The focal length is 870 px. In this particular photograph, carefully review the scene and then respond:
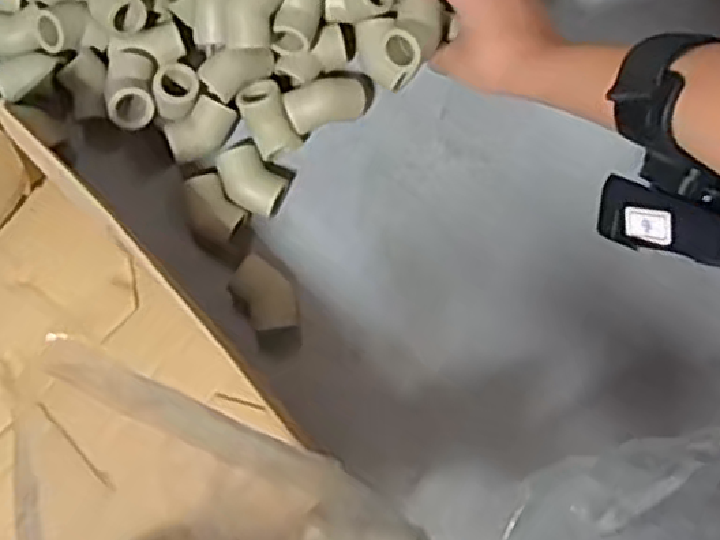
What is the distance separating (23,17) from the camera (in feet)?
1.77

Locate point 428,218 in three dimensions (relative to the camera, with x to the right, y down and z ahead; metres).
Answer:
(0.043, -0.034, 0.561)

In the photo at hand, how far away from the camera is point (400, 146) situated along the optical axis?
560 millimetres

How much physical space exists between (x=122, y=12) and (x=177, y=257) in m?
0.16

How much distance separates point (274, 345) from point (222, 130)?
13.7cm

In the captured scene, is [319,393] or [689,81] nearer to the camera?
[689,81]

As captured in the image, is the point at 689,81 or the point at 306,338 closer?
the point at 689,81

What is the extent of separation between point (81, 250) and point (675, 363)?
37.1cm

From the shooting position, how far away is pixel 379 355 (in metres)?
0.55

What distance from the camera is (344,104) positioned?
537 mm

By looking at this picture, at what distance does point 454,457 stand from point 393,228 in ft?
0.46

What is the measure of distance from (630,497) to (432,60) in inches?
9.95

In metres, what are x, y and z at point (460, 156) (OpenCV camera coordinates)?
(0.064, -0.074, 0.562)

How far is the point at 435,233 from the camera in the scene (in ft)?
1.84

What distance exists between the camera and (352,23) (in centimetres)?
54.4

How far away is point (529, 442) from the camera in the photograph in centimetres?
54.5

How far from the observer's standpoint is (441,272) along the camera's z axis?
0.56 meters

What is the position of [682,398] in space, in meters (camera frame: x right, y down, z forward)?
(0.193, 0.075, 0.557)

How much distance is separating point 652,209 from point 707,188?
0.03 meters

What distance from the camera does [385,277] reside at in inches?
21.98

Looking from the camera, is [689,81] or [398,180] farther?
[398,180]
